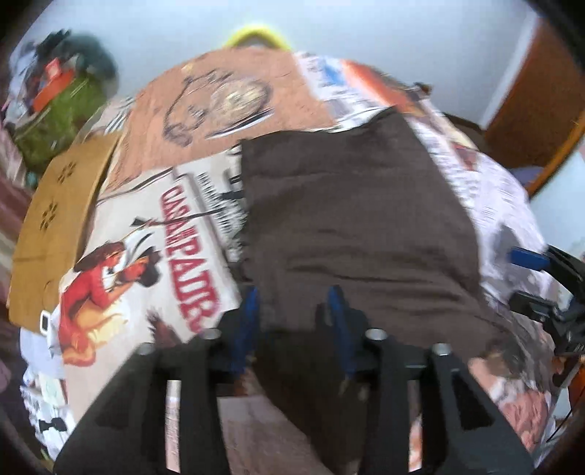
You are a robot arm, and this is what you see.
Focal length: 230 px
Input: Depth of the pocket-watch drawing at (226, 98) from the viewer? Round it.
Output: 38 cm
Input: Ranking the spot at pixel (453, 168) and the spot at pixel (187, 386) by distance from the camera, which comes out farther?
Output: the spot at pixel (453, 168)
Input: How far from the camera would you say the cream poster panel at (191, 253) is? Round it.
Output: 20 cm
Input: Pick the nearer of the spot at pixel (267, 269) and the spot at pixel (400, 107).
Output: the spot at pixel (267, 269)
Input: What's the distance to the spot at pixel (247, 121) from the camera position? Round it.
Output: 35 cm
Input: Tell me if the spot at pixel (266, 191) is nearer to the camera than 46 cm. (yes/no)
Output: yes
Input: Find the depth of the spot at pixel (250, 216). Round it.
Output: 21 cm
